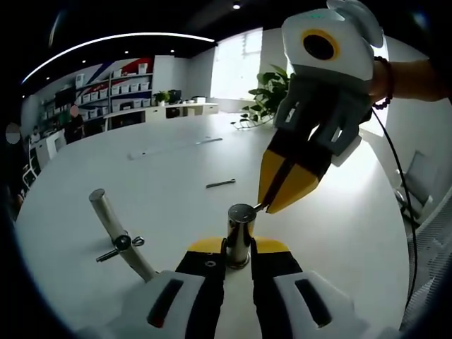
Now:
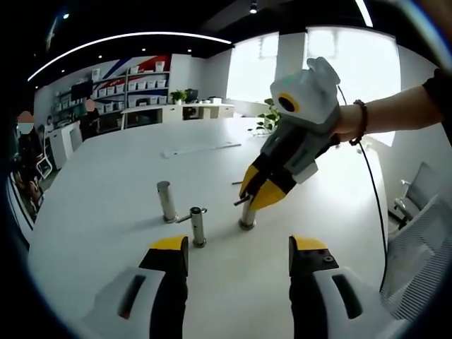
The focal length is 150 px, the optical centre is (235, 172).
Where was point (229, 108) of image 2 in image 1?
[213, 107]
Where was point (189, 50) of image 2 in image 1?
[172, 51]
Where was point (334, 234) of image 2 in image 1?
[350, 245]
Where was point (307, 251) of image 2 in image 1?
on the gripper
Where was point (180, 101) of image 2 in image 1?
[163, 102]
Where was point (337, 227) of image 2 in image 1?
[353, 233]
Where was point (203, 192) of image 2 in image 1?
[168, 200]
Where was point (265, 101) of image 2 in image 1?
[250, 92]
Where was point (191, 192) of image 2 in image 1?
[153, 201]
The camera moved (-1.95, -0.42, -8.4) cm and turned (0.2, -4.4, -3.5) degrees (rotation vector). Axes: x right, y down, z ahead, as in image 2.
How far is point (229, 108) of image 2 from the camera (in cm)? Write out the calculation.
In image 1: (213, 107)
Lens distortion: too large to triangulate
Depth by eye ≈ 331.2 cm
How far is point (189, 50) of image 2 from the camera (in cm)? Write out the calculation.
In image 1: (172, 51)
Lens distortion: too large to triangulate
Depth by eye ≈ 391.4 cm
